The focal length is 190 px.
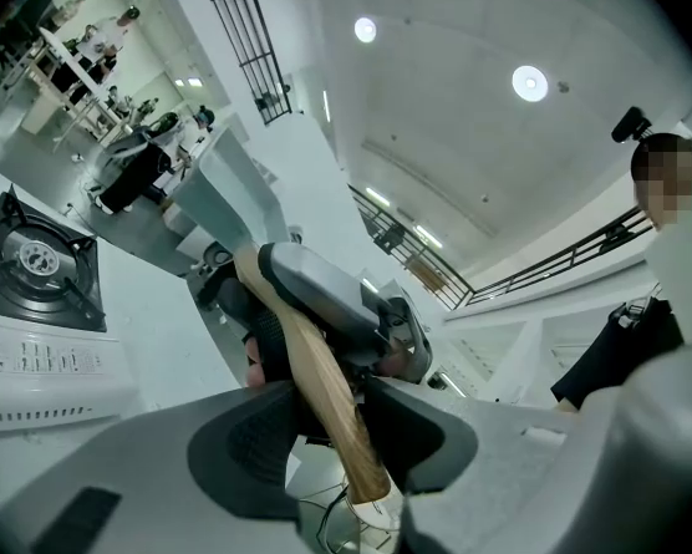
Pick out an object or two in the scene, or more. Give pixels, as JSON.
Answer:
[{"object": "person", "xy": [665, 277]}]

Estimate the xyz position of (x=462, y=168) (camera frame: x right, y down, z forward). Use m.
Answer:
(3.153, -2.928, 4.308)

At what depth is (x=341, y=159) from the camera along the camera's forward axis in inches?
259.29

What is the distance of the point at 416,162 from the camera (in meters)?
5.256

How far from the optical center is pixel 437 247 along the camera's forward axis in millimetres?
6906

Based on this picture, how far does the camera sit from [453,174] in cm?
465.0

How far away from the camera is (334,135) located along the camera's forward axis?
5.530m

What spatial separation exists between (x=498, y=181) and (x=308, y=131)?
4.598m

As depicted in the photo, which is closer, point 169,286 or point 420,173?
point 169,286

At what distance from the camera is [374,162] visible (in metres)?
6.367

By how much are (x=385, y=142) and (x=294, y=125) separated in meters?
3.268

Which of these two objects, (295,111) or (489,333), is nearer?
(489,333)

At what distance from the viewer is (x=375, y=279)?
4511 millimetres

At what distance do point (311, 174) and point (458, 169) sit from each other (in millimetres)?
4113

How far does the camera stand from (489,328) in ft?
7.084

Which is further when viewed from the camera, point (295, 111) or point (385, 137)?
point (385, 137)

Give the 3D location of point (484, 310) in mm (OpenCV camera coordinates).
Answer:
(2049, 476, 2427)

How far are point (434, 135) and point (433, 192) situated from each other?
1.809 m
